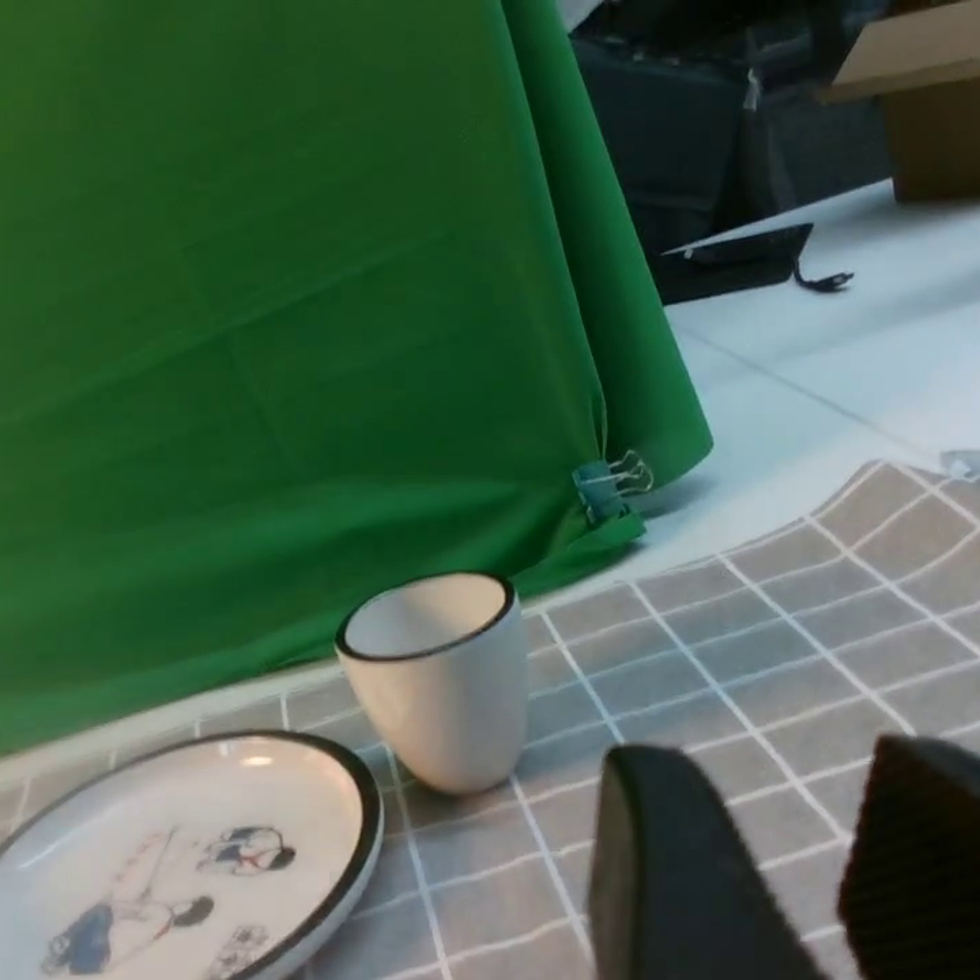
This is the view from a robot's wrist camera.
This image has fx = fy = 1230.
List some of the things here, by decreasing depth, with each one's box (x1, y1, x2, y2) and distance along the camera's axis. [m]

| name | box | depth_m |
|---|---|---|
| black electronic device | [649, 223, 852, 305] | 1.159 |
| white cup | [335, 573, 529, 795] | 0.482 |

